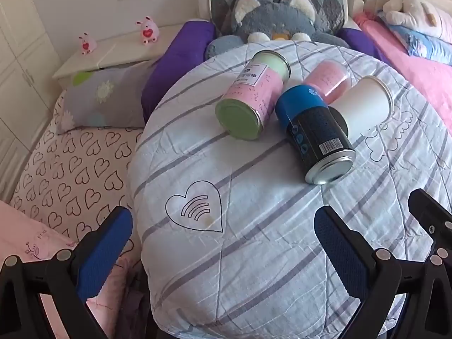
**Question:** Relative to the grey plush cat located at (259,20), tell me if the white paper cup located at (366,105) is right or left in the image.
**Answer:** right

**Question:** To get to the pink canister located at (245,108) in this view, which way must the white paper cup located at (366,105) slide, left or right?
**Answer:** left

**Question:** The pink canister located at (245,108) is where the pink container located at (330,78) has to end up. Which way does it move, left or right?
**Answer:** left

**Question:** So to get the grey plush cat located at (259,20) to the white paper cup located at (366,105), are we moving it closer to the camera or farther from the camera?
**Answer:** closer

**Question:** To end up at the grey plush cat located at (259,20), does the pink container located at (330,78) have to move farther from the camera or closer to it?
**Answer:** farther

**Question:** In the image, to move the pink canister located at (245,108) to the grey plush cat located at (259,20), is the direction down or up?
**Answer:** up

